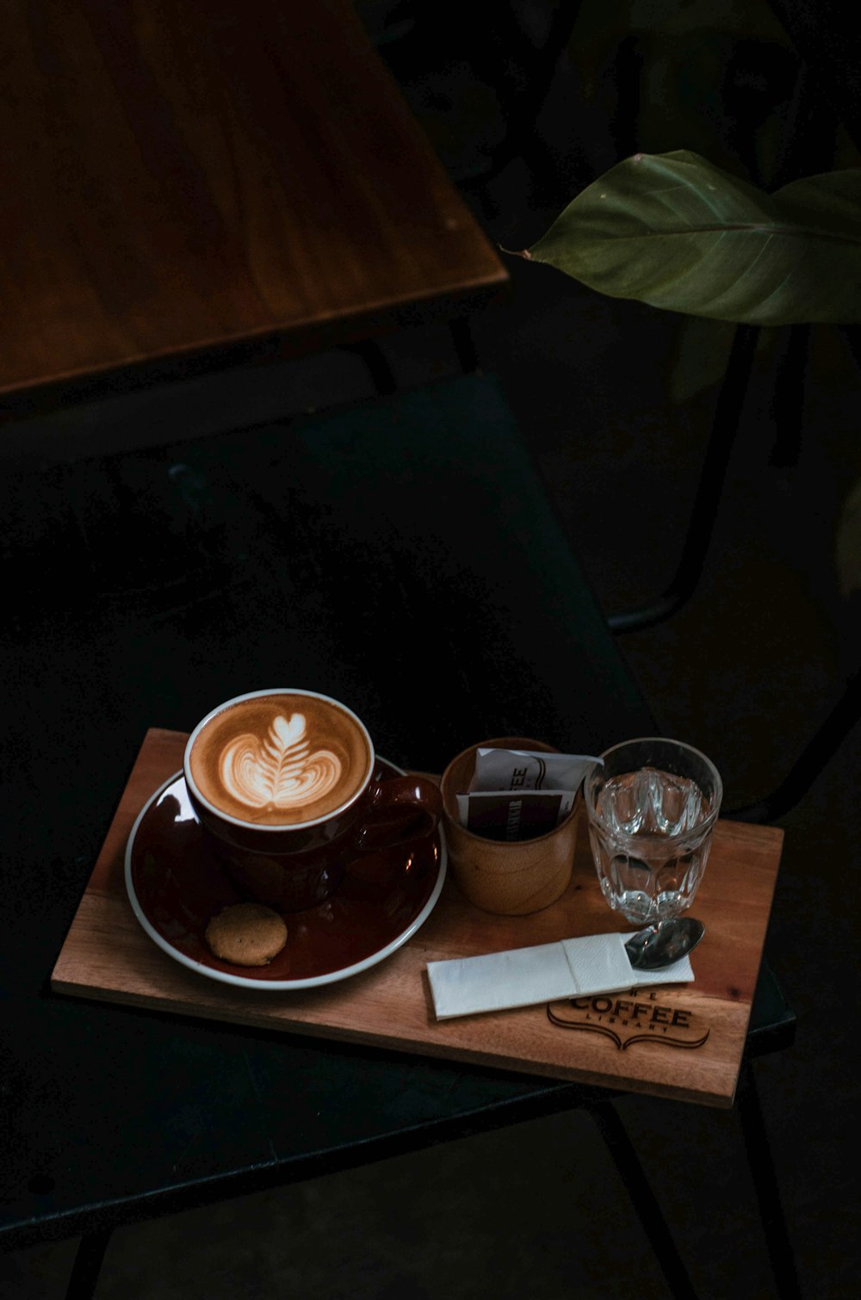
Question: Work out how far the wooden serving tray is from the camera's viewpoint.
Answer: Roughly 97.6 centimeters.

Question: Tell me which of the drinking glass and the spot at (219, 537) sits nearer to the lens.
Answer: The drinking glass.

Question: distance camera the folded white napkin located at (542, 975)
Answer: Somewhere near 97.3 centimeters.

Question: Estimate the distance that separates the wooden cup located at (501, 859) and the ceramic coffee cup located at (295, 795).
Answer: It comes to 10.2 centimeters.

